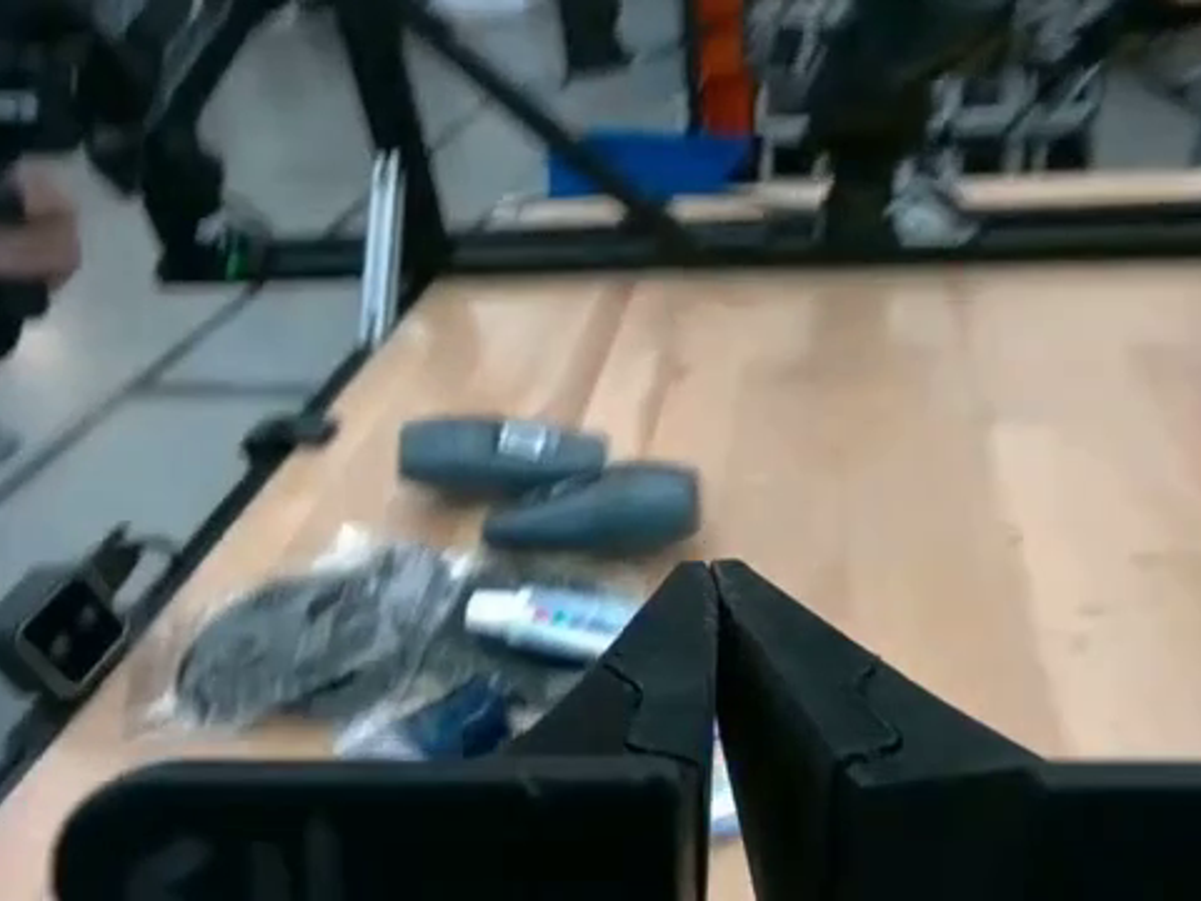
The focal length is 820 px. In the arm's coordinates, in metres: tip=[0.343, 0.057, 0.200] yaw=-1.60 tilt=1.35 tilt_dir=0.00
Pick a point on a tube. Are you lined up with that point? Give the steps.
Tube: at (549, 621)
Going straight down, the gripper lands: below the image
Error right in the image ≈ -0.065 m
Error up in the image ≈ 0.167 m
Image right, in the arm's axes = (cos(yaw), sin(yaw)) = (cos(-1.60), sin(-1.60)) = (-0.029, -1.000)
Image up, in the arm's axes = (-sin(yaw), cos(yaw)) = (1.000, -0.029)
Move = error right × image right + error up × image up = -0.065 × (-0.029, -1.000) + 0.167 × (1.000, -0.029) = (0.169, 0.060) m
Target = tip + move = (0.343, 0.057) + (0.169, 0.060) = (0.512, 0.117) m
Length of the move = √(0.169² + 0.060²) = 0.179 m
Lined up (within 0.02 m)? 0.179 ≥ 0.02, so no
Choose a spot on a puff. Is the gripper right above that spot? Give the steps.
Puff: at (311, 636)
Going straight down, the gripper lands: below the image
Error right in the image ≈ -0.174 m
Error up in the image ≈ 0.175 m
Image right, in the arm's axes = (cos(yaw), sin(yaw)) = (cos(-1.60), sin(-1.60)) = (-0.029, -1.000)
Image up, in the arm's axes = (-sin(yaw), cos(yaw)) = (1.000, -0.029)
Move = error right × image right + error up × image up = -0.174 × (-0.029, -1.000) + 0.175 × (1.000, -0.029) = (0.180, 0.169) m
Target = tip + move = (0.343, 0.057) + (0.180, 0.169) = (0.523, 0.226) m
Length of the move = √(0.180² + 0.169²) = 0.247 m
Lined up (within 0.02 m)? 0.247 ≥ 0.02, so no
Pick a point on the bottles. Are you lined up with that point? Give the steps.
Bottles: at (499, 451)
Going straight down, the gripper lands: below the image
Error right in the image ≈ -0.099 m
Error up in the image ≈ 0.285 m
Image right, in the arm's axes = (cos(yaw), sin(yaw)) = (cos(-1.60), sin(-1.60)) = (-0.029, -1.000)
Image up, in the arm's axes = (-sin(yaw), cos(yaw)) = (1.000, -0.029)
Move = error right × image right + error up × image up = -0.099 × (-0.029, -1.000) + 0.285 × (1.000, -0.029) = (0.288, 0.091) m
Target = tip + move = (0.343, 0.057) + (0.288, 0.091) = (0.631, 0.148) m
Length of the move = √(0.288² + 0.091²) = 0.302 m
Lined up (within 0.02 m)? 0.302 ≥ 0.02, so no
